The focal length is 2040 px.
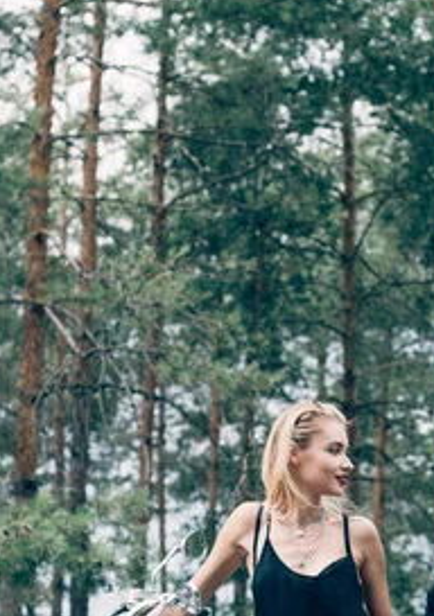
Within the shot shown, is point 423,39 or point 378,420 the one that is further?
point 378,420

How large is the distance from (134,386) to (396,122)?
18.7 feet

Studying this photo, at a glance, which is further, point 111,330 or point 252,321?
point 252,321

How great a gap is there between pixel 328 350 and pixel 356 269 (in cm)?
148

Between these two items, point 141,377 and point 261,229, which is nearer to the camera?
point 141,377

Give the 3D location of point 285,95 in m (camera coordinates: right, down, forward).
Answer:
(0.87, -2.67, 25.86)

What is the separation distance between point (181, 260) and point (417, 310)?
6.42 meters

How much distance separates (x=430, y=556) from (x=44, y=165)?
15166 millimetres

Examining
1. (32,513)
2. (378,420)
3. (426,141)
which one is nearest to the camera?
(32,513)

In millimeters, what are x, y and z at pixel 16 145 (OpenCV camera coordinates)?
(-2198, -1785, 22574)

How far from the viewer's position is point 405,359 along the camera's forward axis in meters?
34.0

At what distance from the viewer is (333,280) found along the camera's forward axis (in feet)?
103

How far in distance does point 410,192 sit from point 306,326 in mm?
4061

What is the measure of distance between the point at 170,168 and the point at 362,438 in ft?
25.1

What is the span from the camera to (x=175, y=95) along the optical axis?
27.0 meters

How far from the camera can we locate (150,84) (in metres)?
26.4

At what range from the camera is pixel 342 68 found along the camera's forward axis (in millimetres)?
25081

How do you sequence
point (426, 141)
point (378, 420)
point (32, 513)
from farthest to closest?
1. point (378, 420)
2. point (426, 141)
3. point (32, 513)

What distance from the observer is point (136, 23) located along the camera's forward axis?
24.9m

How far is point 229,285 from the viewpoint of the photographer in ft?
91.6

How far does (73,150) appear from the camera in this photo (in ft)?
88.5

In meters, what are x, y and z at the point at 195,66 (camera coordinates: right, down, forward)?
(-0.27, -3.08, 26.23)

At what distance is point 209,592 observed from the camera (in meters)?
5.33
